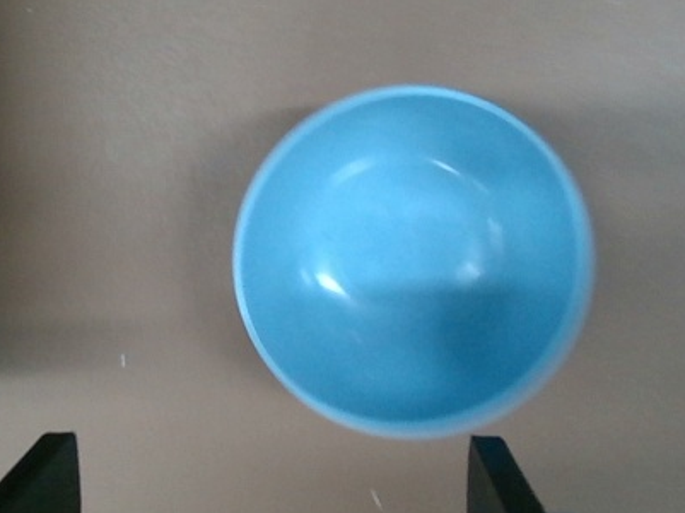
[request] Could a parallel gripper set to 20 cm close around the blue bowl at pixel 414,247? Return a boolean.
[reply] true
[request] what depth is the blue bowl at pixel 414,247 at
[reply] 28.6 cm
